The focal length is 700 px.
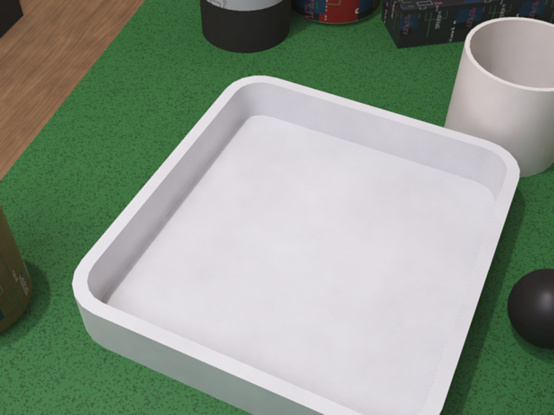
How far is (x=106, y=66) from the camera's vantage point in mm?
569

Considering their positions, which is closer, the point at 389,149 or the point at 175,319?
the point at 175,319

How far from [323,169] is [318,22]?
18.3 cm

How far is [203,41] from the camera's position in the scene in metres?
0.595

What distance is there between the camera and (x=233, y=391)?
1.176 ft

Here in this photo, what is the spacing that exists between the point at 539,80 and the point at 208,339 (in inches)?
12.07

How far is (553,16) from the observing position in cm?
59.9

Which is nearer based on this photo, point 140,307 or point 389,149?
point 140,307

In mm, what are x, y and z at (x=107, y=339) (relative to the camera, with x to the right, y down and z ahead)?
(-92, 72, 384)

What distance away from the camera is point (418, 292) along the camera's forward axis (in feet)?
1.370

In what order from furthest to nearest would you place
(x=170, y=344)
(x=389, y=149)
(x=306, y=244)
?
(x=389, y=149) → (x=306, y=244) → (x=170, y=344)

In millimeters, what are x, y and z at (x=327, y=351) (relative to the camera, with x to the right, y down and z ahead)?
(28, 80, 390)

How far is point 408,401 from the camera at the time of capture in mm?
370

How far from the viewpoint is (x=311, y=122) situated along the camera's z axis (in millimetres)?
510

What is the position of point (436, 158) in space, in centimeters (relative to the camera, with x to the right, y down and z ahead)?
(10.9, -3.4, 48.2)

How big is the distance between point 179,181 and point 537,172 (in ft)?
0.813

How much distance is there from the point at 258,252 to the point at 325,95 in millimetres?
129

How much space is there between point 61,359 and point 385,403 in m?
0.177

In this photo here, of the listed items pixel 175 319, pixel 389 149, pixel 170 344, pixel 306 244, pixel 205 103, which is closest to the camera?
pixel 170 344

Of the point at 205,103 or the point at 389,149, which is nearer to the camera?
the point at 389,149

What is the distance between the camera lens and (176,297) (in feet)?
1.354

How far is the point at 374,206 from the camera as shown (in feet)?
1.523

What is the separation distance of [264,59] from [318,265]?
21.9 centimetres
